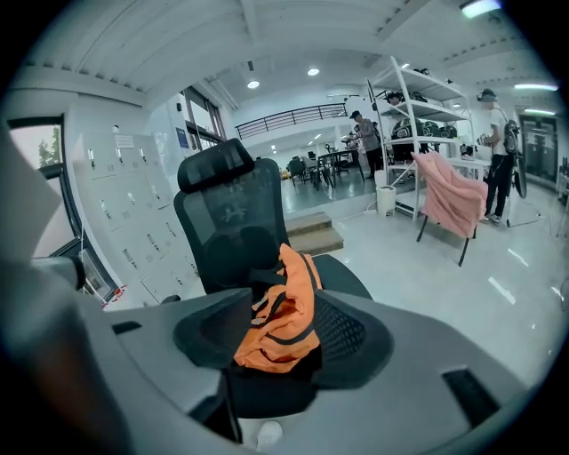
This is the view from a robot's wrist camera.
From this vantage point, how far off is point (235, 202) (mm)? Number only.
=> 554
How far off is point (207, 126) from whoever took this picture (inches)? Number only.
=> 144.2
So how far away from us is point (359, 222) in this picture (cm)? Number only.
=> 169.3
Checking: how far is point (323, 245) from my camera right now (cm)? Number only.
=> 132.8
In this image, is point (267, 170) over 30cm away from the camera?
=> yes
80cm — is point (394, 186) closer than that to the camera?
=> no
